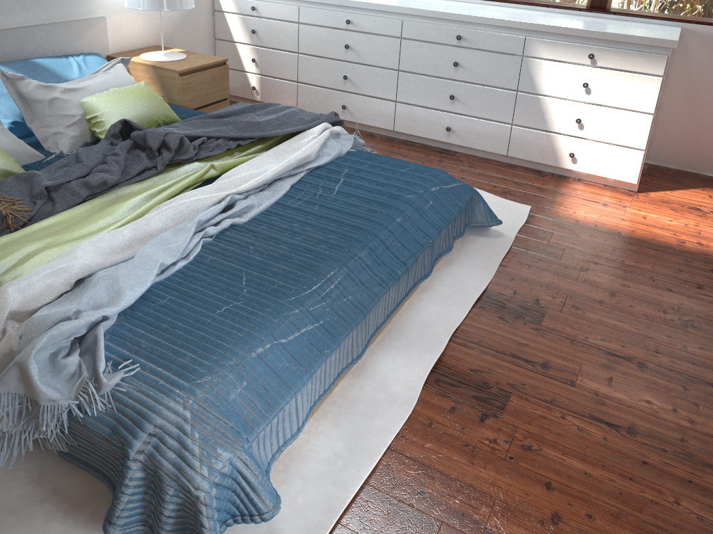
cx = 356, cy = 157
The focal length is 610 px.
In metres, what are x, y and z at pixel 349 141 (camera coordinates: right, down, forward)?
(-0.04, -0.08, 3.04)

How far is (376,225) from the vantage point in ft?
7.56

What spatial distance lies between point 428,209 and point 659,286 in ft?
3.37

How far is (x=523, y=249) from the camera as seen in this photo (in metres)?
2.80

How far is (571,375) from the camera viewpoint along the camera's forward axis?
2.03 m

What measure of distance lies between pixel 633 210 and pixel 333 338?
2.16 meters

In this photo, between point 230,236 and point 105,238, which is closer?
point 105,238

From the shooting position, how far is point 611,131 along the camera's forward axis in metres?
3.43

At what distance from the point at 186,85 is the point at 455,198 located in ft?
5.76

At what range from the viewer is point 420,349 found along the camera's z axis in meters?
2.07

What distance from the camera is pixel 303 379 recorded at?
1644 millimetres

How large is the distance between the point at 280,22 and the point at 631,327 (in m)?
2.99

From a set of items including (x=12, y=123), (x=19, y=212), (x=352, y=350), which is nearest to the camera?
(x=352, y=350)

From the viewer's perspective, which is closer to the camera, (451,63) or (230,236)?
(230,236)

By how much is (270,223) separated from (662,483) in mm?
1454

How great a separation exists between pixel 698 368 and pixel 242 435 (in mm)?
1591

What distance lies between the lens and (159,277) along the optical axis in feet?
6.13

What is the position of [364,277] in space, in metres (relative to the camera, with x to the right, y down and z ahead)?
(0.03, 0.41, 2.06)

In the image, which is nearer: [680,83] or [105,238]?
[105,238]

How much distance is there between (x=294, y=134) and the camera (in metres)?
3.05

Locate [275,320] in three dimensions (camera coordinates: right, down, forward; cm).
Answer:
(-23, 47, 174)

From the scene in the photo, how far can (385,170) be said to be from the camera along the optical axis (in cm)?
281

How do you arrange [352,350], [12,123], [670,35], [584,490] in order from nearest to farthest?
1. [584,490]
2. [352,350]
3. [12,123]
4. [670,35]
